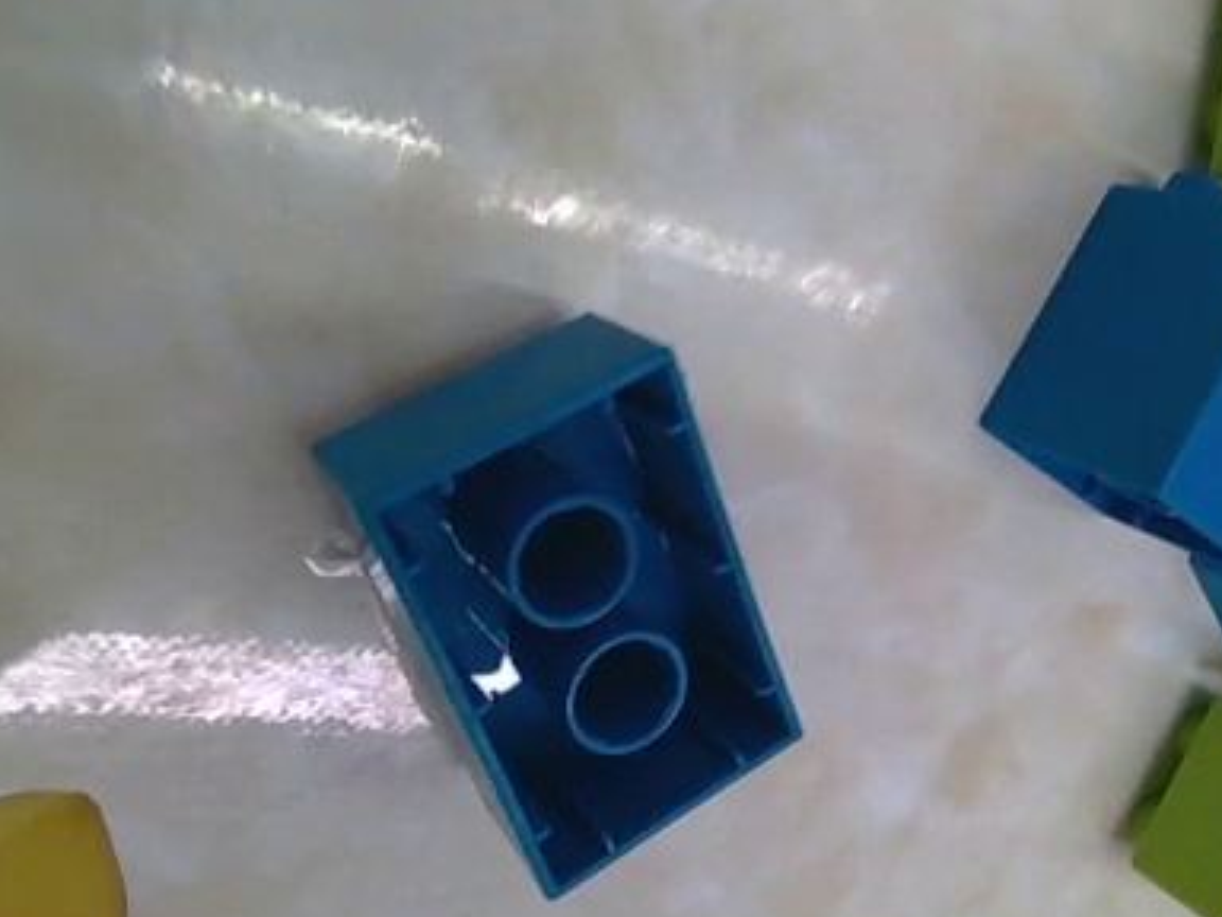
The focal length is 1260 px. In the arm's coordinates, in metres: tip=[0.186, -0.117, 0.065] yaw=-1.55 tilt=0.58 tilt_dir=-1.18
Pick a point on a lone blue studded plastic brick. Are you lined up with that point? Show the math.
Lone blue studded plastic brick: pixel (561, 600)
Where the gripper would land: (531, 659)
Error right in the image ~ 0.001 m
Error up in the image ~ 0.008 m
Image right, in the arm's axes = (cos(yaw), sin(yaw)) = (cos(-1.55), sin(-1.55)) = (0.021, -1.000)
Image up, in the arm's axes = (-sin(yaw), cos(yaw)) = (1.000, 0.021)
Move = error right * image right + error up * image up = 0.001 * (0.021, -1.000) + 0.008 * (1.000, 0.021) = (0.008, -0.001) m
Goal = tip + move = (0.186, -0.117) + (0.008, -0.001) = (0.194, -0.118) m
Length of the move = sqrt(0.008**2 + (-0.001)**2) = 0.008 m
Lined up (within 0.02 m)? 0.008 < 0.02, so yes
